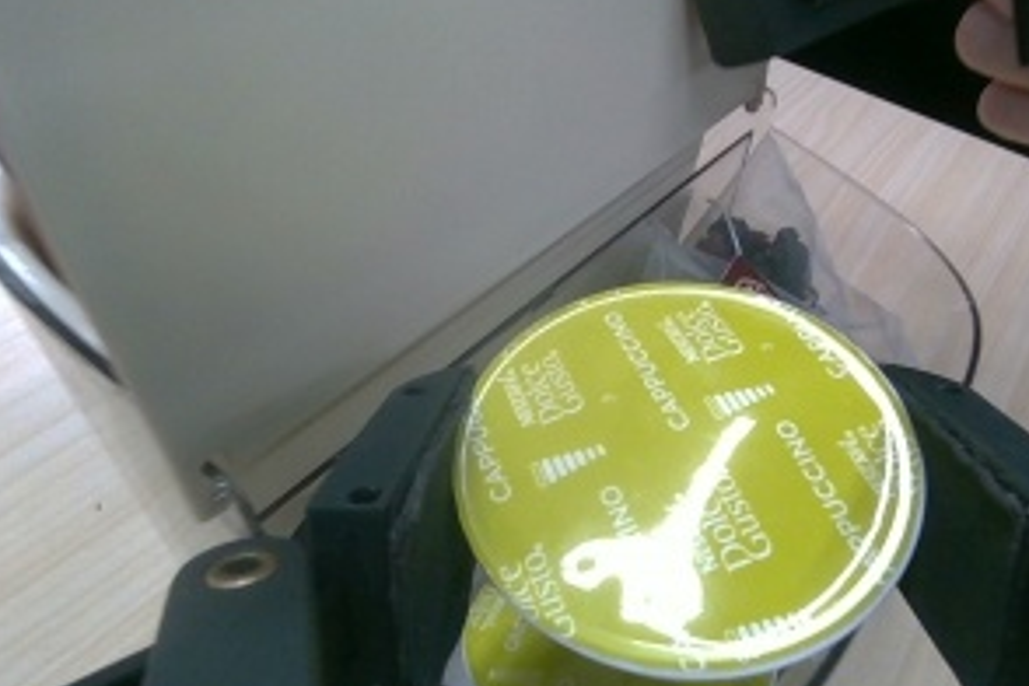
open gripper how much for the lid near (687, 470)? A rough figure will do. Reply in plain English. The span of the lid near (687, 470) from edge to edge is 5 centimeters.
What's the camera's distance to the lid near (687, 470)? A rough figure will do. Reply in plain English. In camera coordinates, the lid near (687, 470) has a depth of 8 centimeters.
